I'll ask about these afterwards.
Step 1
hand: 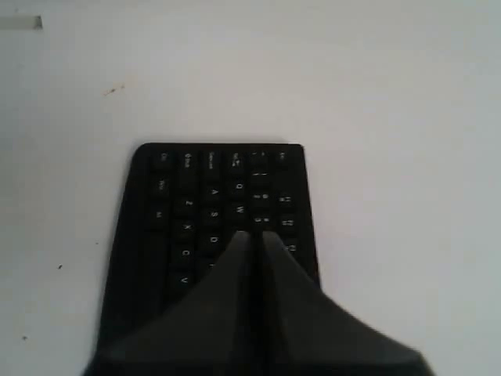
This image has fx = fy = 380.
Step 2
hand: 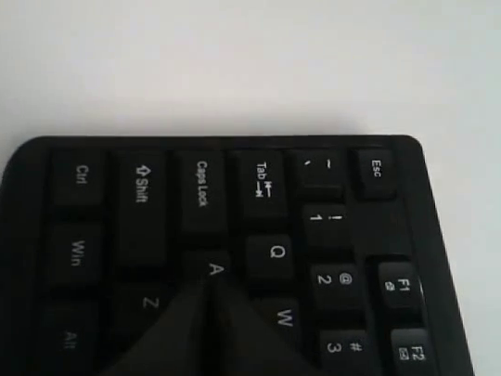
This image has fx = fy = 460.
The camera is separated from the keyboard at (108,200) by 139 mm.
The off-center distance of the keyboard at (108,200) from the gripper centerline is 30 mm left.
